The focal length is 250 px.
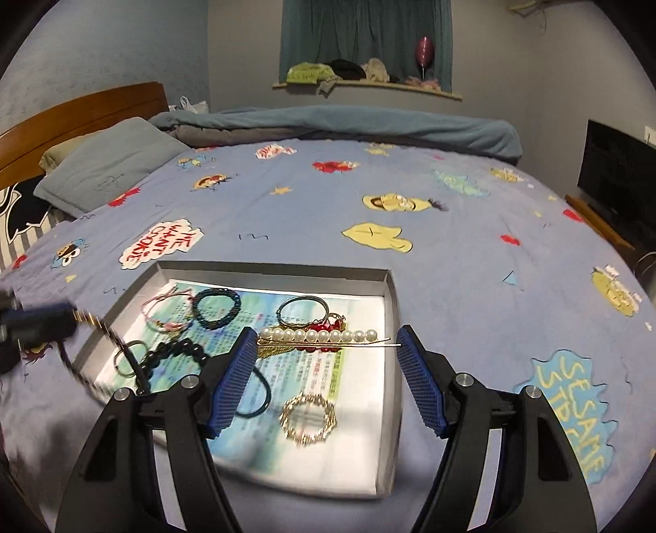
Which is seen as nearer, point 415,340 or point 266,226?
point 415,340

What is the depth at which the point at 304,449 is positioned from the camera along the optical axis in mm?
138

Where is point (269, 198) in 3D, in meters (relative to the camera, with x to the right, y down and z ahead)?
(-0.112, -0.142, 0.487)

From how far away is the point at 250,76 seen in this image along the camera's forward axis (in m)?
1.674

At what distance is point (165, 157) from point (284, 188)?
2.430 ft

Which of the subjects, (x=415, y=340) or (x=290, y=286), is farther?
(x=290, y=286)

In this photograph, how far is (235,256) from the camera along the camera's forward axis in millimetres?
330

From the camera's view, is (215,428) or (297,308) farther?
(297,308)

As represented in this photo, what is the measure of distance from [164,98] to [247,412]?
6.491 feet

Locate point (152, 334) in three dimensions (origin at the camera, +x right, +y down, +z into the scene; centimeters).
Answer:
(-18.7, 7.2, 22.0)

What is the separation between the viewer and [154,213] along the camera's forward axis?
470 millimetres

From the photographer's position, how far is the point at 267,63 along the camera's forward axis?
159.5 centimetres

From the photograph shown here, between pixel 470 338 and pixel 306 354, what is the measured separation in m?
0.149

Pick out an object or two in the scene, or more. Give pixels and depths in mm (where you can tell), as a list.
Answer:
- pearl bar pin (320, 336): 128 mm
- gold ring bracelet (308, 418)

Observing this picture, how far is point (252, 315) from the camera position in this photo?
24.2 cm

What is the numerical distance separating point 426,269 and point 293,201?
0.946 ft

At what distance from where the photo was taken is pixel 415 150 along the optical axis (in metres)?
0.834

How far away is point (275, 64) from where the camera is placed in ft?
5.249
